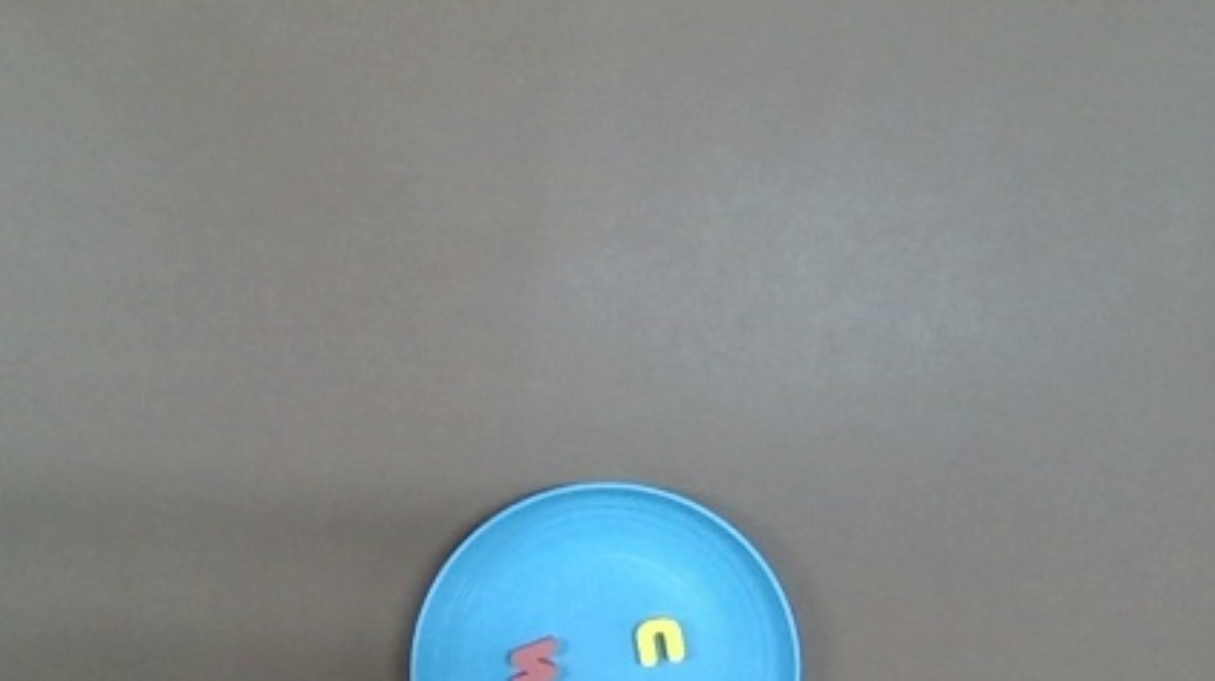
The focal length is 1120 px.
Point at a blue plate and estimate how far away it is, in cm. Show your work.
Location: (607, 656)
Opposite edges: (411, 670), (800, 670)
Span in the image = 800 - 411 = 389 px
Real span ≈ 19.8 cm
Distance = focal length · real span / span in the image = 1120 · 19.8 / 389 = 57.0 cm
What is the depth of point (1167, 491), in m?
0.586
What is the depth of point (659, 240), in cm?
56.4
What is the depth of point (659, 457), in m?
0.577
